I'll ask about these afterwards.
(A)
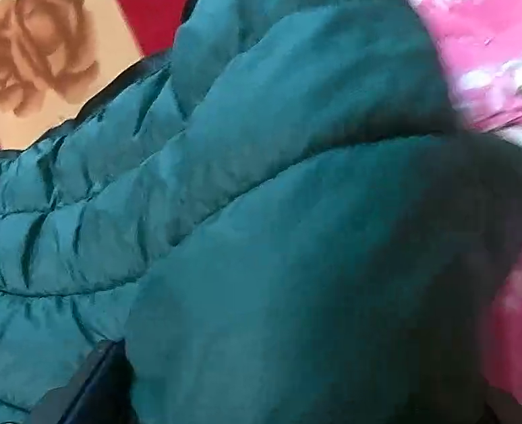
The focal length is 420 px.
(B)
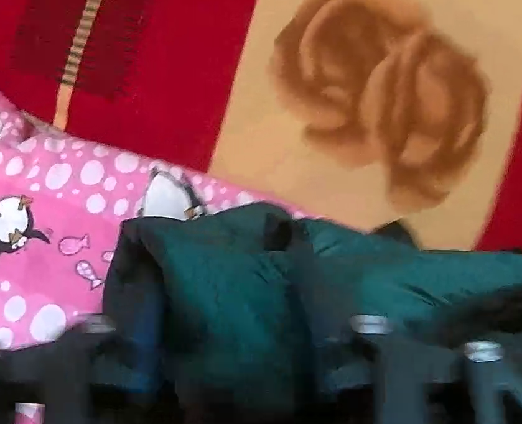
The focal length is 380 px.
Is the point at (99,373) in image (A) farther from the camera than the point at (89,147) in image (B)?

no

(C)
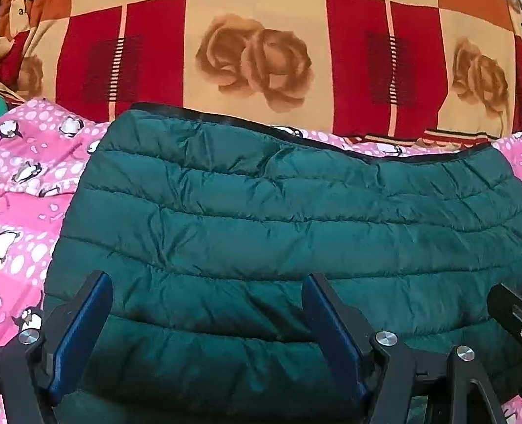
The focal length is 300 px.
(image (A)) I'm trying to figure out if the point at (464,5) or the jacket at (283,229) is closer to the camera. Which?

the jacket at (283,229)

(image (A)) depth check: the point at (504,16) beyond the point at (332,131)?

yes

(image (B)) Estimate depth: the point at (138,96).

approx. 28.3 cm

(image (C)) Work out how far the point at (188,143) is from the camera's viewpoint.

approx. 22.5 cm

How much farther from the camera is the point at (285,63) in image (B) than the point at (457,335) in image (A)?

20.4 cm

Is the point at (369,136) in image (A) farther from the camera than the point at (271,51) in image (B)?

no

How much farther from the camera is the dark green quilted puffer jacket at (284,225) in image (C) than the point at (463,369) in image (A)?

12.3 cm

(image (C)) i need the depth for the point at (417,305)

approx. 16.5 cm

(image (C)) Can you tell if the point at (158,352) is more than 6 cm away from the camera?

yes

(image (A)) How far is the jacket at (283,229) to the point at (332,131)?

approx. 2.4 cm

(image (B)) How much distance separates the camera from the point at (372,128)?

approx. 29.5 cm

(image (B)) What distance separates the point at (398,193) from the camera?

approx. 31.4 cm

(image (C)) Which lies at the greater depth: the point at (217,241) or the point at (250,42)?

the point at (250,42)

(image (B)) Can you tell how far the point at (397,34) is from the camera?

approx. 26.9 cm

